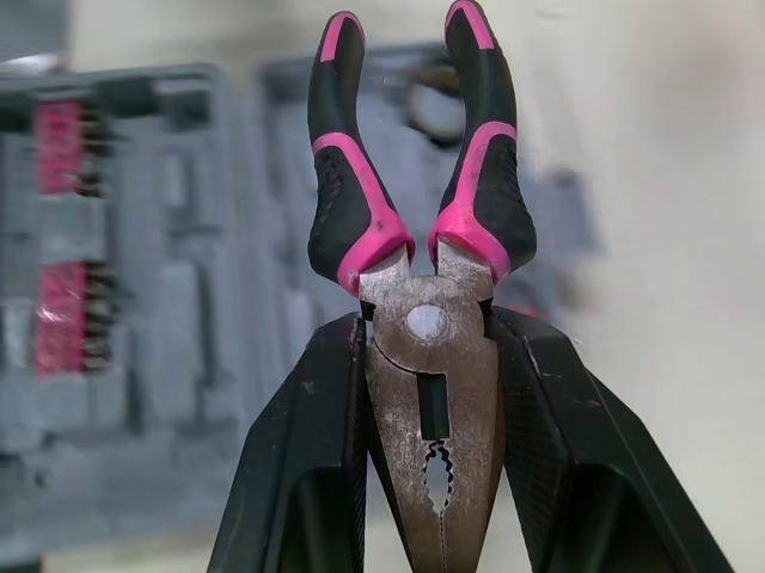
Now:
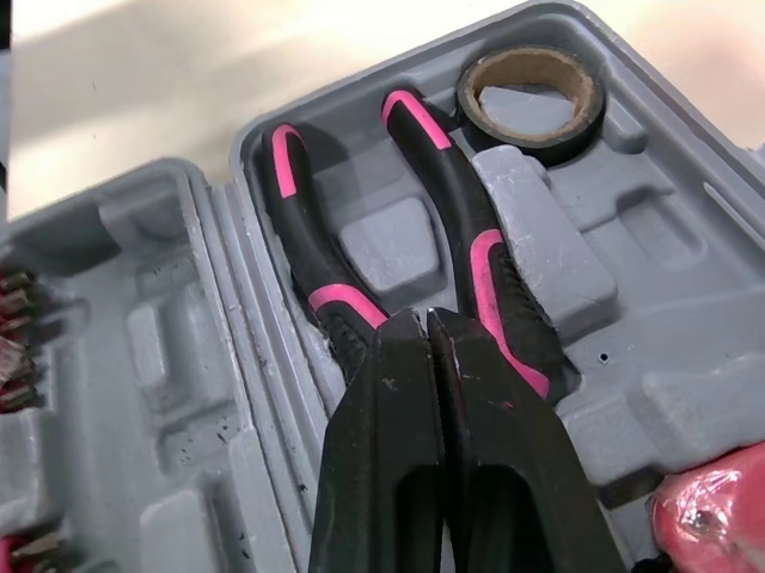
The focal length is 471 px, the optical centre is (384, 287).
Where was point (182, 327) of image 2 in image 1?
[197, 176]
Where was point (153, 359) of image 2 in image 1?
[176, 190]
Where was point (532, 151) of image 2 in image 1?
[434, 135]
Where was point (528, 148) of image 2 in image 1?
[432, 133]
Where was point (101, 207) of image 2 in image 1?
[153, 81]
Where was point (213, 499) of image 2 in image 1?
[201, 274]
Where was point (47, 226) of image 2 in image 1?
[119, 82]
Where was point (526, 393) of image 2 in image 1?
on the gripper
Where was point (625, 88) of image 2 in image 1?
hidden
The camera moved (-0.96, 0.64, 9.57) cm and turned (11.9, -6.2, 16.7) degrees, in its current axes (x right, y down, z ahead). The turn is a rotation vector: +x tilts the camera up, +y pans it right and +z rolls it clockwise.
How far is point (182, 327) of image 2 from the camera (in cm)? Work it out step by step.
Same point in image 1: (197, 176)
Lens distortion: small
With the camera's turn undone = (197, 176) rotated by (-11.9, 6.2, -16.7) degrees = (247, 325)
Disparity in x = 247 - 182 = 65 px
Pixels from centre = 247 - 384 = -137 px
Depth = (focal length · move right - pixels from centre · move ahead) / disparity = (471 · (-0.96) - (-137) · 9.57) / 65 = (-452.16 - (-1311.09)) / 65 = 858.93 / 65 = 13.2 cm
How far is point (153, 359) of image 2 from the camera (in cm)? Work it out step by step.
Same point in image 1: (176, 190)
Lens distortion: small
With the camera's turn undone = (176, 190) rotated by (-11.9, 6.2, -16.7) degrees = (231, 343)
Disparity in x = 231 - 153 = 78 px
Pixels from centre = 231 - 384 = -153 px
Depth = (focal length · move right - pixels from centre · move ahead) / disparity = (471 · (-0.96) - (-153) · 9.57) / 78 = (-452.16 - (-1464.21)) / 78 = 1012.05 / 78 = 13.0 cm
